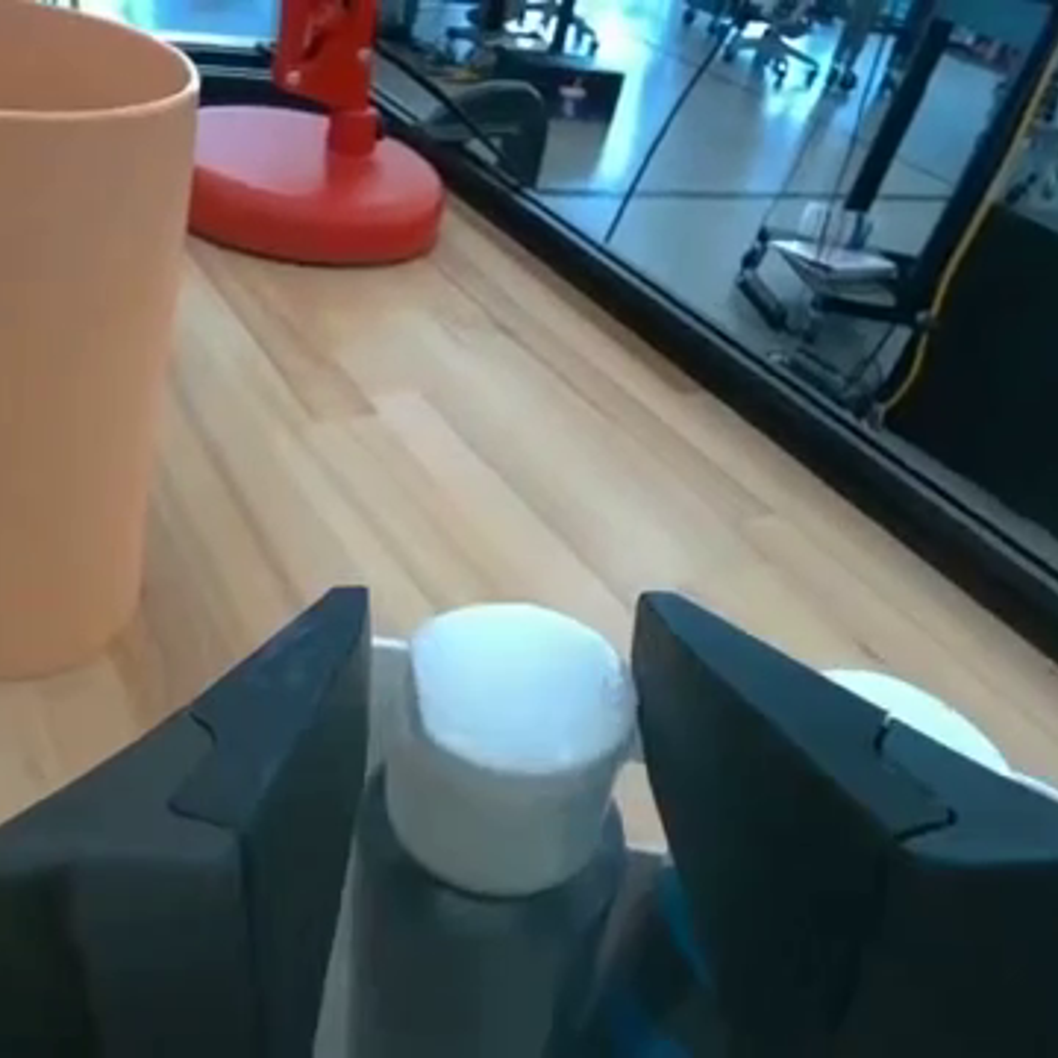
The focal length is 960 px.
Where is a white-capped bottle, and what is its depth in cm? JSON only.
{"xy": [506, 733], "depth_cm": 9.9}
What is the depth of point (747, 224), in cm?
338.8
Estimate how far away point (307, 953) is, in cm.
7.9
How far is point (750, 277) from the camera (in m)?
2.835
